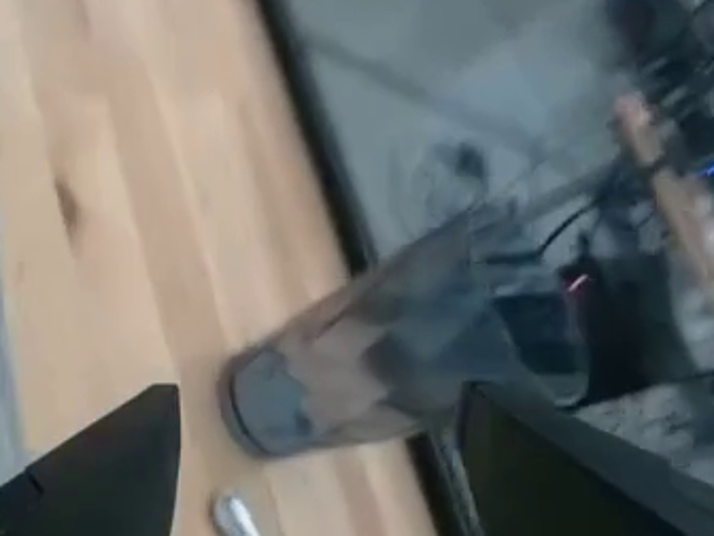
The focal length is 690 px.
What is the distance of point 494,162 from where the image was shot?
3.65 m

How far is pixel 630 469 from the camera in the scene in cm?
7.8

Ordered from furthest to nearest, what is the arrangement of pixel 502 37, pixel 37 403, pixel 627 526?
pixel 502 37
pixel 37 403
pixel 627 526

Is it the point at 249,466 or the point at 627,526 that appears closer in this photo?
the point at 627,526

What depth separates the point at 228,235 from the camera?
41.1 cm

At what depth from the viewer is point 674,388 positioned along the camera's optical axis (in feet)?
7.85

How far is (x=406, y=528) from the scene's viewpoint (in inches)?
17.10

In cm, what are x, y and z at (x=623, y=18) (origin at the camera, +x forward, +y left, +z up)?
(362.1, -127.6, 121.6)

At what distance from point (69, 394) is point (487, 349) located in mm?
174

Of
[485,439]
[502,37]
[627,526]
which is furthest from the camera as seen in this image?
[502,37]

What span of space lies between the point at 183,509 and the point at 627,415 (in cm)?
252.5

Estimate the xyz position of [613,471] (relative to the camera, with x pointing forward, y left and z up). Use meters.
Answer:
(0.077, -0.027, -0.022)

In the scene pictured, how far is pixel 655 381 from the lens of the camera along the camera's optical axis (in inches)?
92.93

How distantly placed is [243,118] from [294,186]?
60mm

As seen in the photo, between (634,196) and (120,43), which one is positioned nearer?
(120,43)

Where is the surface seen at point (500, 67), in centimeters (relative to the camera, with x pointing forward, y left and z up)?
(399.9, -76.9, 110.6)

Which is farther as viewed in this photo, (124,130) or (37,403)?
(124,130)

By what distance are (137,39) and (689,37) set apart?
3.56m

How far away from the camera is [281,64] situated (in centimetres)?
54.5

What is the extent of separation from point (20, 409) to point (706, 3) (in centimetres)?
383.3

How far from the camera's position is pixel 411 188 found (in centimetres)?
275.1

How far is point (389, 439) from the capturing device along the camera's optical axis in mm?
316

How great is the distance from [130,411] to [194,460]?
0.25 m
